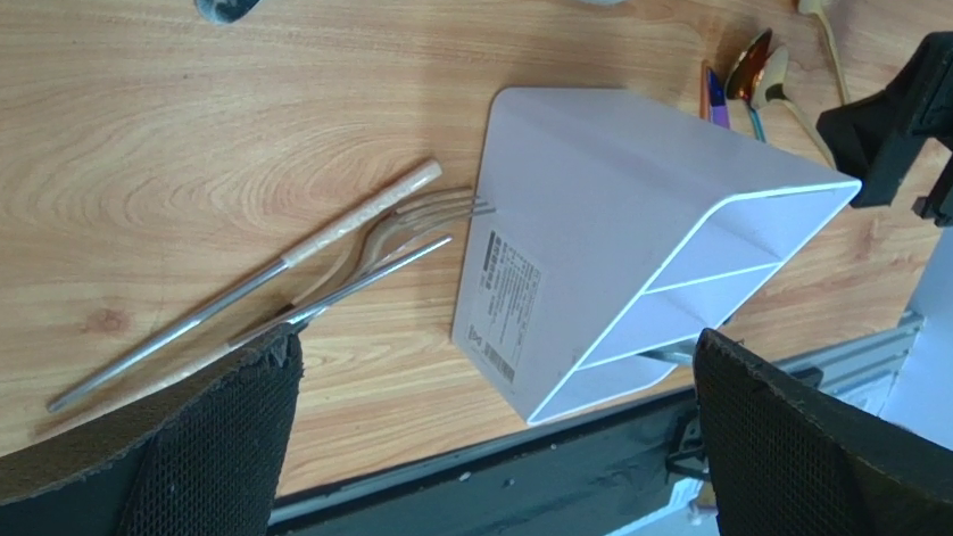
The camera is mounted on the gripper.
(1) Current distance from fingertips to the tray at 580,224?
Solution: approx. 158 mm
